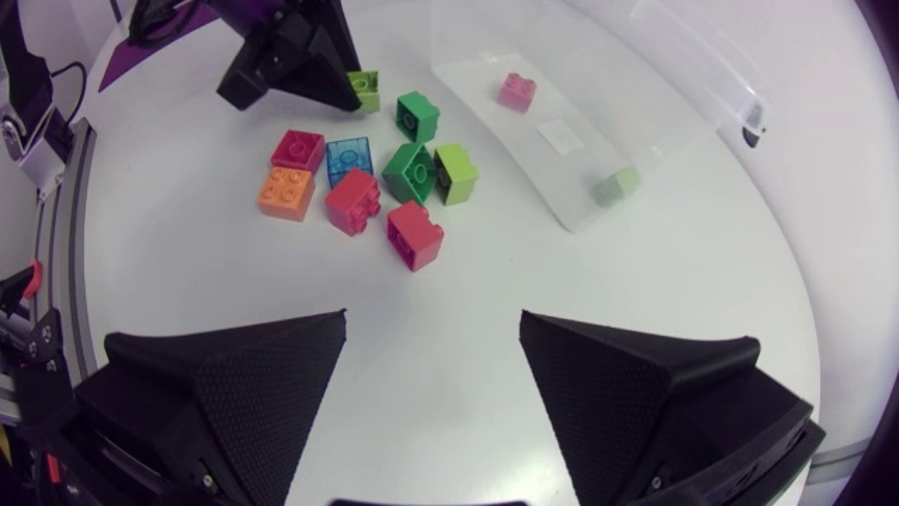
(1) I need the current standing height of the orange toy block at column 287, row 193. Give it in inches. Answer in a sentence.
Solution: As it sits, the orange toy block at column 287, row 193 is 0.9 inches tall.
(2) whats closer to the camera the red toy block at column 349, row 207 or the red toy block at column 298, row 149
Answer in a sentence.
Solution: Depth-wise, of the red toy block at column 349, row 207 and the red toy block at column 298, row 149, the nearer is the red toy block at column 349, row 207.
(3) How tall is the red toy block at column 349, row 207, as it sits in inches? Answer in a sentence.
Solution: The red toy block at column 349, row 207 rises 1.2 inches from the table.
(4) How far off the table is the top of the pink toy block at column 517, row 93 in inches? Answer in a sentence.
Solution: Measured up from the table, the highest point of the pink toy block at column 517, row 93 is at 1.0 inches.
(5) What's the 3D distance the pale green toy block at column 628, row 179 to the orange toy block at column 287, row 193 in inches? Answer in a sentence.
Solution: Going straight from the pale green toy block at column 628, row 179 to the orange toy block at column 287, row 193 covers 10.4 inches.
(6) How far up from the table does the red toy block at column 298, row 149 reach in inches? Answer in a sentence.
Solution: In this pose, the height of the red toy block at column 298, row 149 is 0.9 inches.
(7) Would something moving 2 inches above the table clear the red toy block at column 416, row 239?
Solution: yes
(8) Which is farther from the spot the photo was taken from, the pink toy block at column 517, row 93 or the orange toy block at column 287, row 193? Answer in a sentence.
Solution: Out of the pink toy block at column 517, row 93 and the orange toy block at column 287, row 193, the one further from the camera is the pink toy block.
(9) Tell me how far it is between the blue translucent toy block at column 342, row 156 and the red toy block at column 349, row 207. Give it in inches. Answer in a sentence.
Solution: Between the blue translucent toy block at column 342, row 156 and the red toy block at column 349, row 207, the distance is 2.0 inches.
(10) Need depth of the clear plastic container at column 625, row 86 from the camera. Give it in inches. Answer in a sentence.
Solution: The clear plastic container at column 625, row 86 has a depth from the camera of 10.0 inches.
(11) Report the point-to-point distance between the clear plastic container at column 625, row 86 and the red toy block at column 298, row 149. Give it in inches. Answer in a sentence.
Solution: A string stretched from the clear plastic container at column 625, row 86 to the red toy block at column 298, row 149 would measure 12.1 inches.
